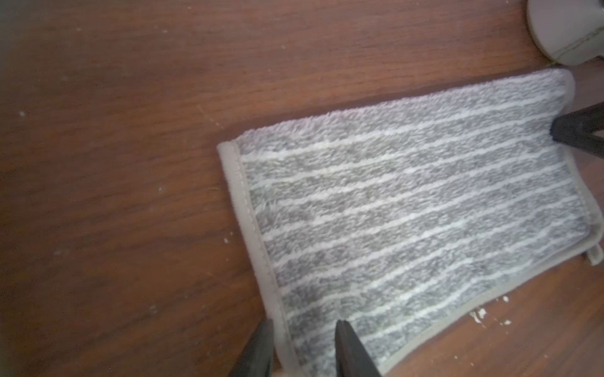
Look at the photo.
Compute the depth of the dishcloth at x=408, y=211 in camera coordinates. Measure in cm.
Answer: About 12.6 cm.
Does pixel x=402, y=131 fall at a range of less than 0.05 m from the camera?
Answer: No.
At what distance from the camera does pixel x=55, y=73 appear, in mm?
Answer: About 97 mm.
